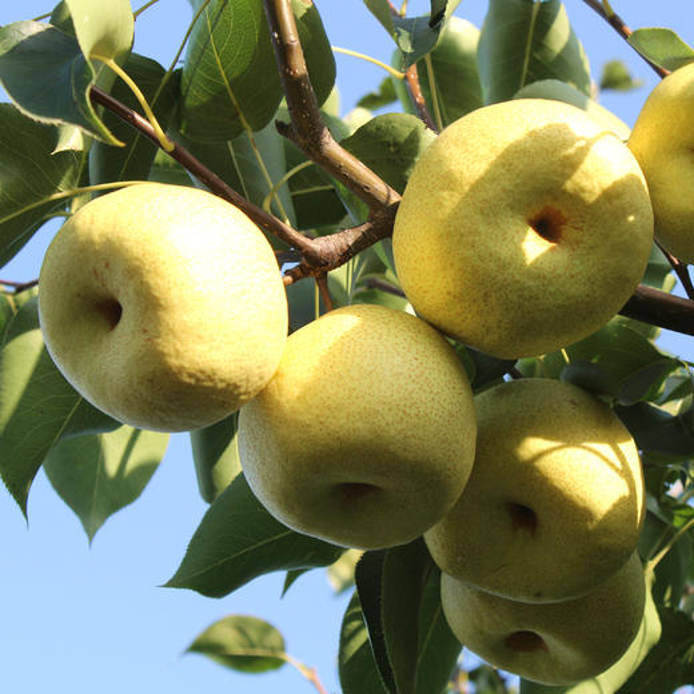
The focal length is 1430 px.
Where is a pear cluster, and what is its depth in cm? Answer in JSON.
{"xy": [402, 371], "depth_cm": 44.0}
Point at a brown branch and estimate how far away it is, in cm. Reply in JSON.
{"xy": [207, 178], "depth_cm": 47.2}
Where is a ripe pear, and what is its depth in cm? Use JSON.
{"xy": [523, 227], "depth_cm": 44.9}
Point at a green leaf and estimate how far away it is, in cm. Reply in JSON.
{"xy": [243, 546], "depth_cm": 57.5}
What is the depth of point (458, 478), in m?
0.45
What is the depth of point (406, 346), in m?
0.45
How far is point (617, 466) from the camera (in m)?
0.50
